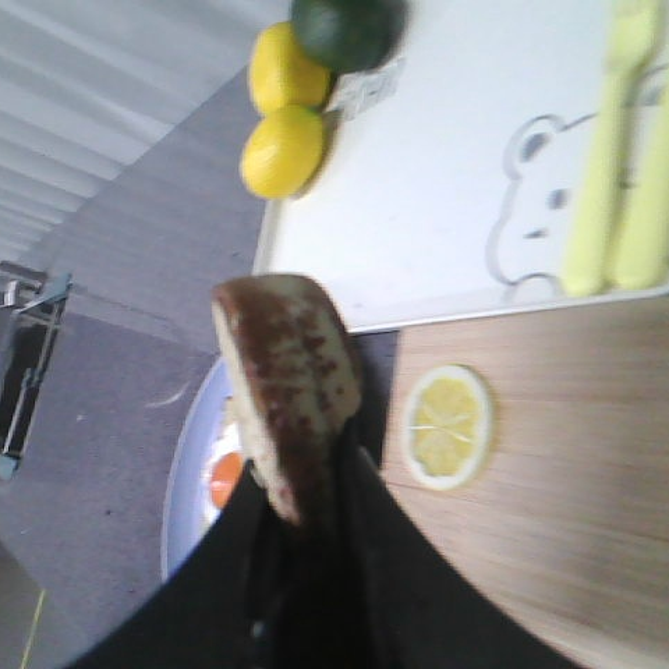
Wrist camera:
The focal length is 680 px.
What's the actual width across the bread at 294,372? 20 mm
